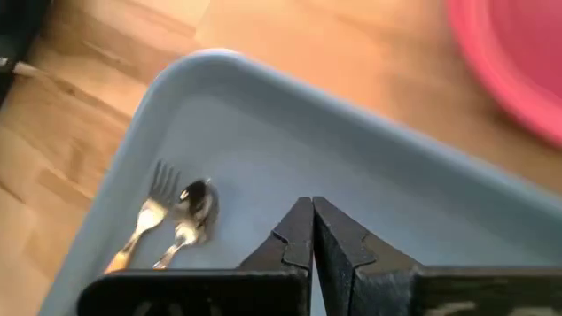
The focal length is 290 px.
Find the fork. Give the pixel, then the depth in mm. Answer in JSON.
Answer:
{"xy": [146, 217], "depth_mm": 256}

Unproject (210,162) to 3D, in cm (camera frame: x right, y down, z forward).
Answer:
(-6.0, 0.4, 24.8)

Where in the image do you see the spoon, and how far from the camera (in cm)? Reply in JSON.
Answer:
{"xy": [193, 211], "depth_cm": 23.5}

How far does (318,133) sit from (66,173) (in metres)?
0.25

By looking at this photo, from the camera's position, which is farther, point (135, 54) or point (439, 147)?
point (135, 54)

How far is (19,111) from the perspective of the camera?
0.996ft

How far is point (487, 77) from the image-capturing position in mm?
178

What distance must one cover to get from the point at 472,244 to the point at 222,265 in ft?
0.62

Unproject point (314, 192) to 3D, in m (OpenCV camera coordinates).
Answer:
(0.026, 0.027, 0.226)

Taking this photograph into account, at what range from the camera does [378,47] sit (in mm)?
224

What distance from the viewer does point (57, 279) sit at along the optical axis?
0.837 ft

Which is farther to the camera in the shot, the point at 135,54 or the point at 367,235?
the point at 135,54

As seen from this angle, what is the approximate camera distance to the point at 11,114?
1.003ft

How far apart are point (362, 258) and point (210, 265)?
207 millimetres

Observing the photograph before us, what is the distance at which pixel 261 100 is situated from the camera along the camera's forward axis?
0.24 m

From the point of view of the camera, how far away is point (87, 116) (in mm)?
284

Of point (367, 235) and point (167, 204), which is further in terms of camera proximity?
point (167, 204)

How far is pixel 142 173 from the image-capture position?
0.26 m
